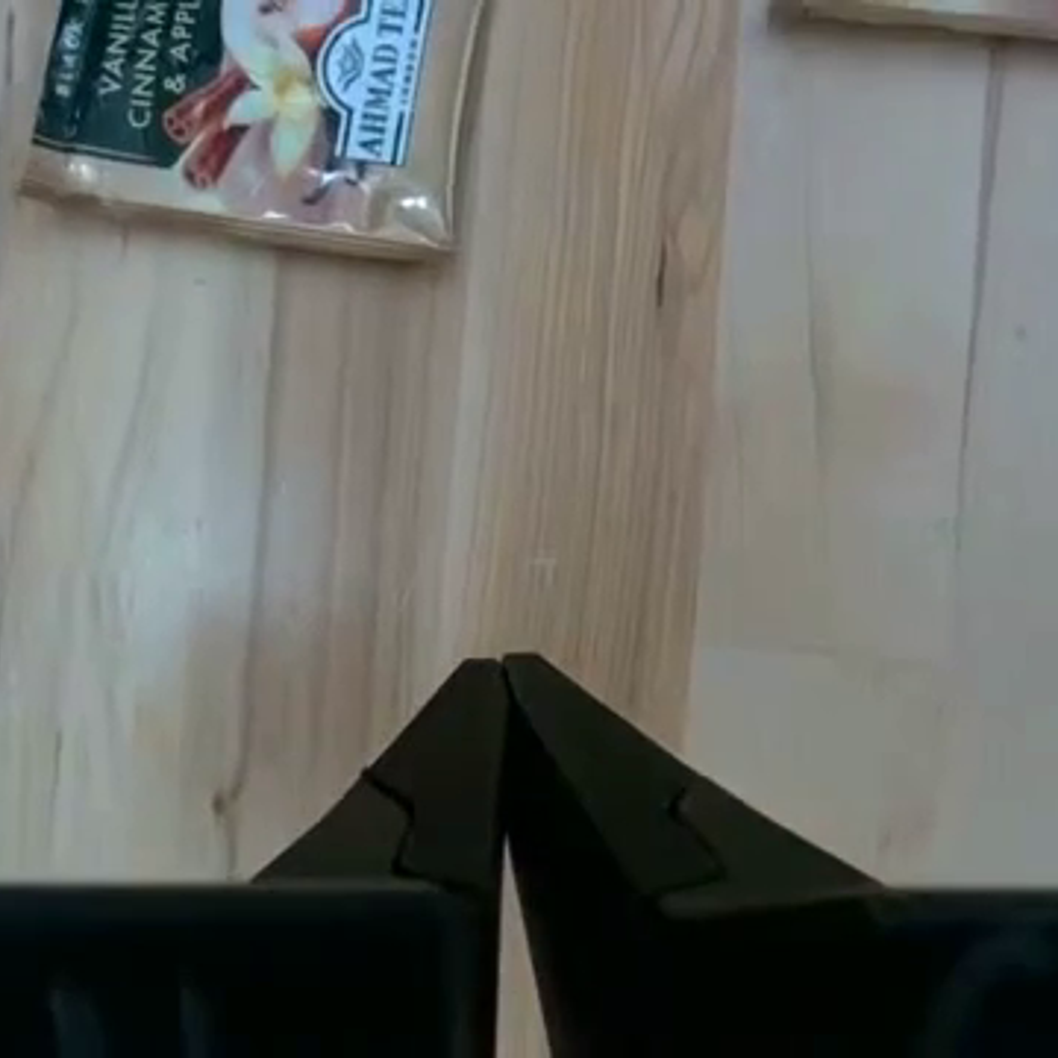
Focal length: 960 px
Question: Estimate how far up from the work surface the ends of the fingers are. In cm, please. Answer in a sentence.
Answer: I'd estimate 5.6 cm.

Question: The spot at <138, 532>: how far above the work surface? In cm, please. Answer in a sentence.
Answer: Its height is 0.0 cm.

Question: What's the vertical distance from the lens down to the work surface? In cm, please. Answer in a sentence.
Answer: It's 16.7 cm up.

